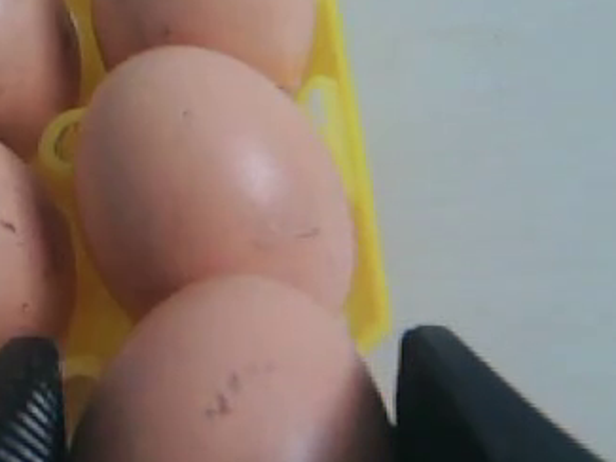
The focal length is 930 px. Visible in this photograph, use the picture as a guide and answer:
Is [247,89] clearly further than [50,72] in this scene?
No

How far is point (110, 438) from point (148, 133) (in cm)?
5.1

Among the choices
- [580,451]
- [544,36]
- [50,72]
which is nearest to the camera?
[580,451]

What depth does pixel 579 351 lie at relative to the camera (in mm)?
191

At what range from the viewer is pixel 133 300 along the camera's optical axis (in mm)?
142

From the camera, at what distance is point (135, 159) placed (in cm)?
13.6

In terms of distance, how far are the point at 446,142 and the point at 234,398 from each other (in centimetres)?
12.5

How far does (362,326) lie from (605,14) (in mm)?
109

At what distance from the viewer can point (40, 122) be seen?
170 mm

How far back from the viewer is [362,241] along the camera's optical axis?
0.541ft

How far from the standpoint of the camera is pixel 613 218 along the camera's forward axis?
7.92 inches

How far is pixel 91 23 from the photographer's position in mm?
175

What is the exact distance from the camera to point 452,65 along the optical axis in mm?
220

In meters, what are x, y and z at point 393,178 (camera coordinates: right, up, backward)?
(0.019, 0.012, -0.209)

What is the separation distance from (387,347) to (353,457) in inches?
3.53

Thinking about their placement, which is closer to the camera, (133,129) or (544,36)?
(133,129)

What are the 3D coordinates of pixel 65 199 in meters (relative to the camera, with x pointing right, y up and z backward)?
(-0.041, 0.005, -0.155)

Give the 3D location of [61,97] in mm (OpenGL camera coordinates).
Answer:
(-47, 25, -173)

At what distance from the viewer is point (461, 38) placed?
0.223 meters

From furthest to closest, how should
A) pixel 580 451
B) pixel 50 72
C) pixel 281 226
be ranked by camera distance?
pixel 50 72 > pixel 281 226 > pixel 580 451

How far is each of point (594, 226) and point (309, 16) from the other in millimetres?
76

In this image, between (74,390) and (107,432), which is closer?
(107,432)

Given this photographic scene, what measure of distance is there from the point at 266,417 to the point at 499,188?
120 mm
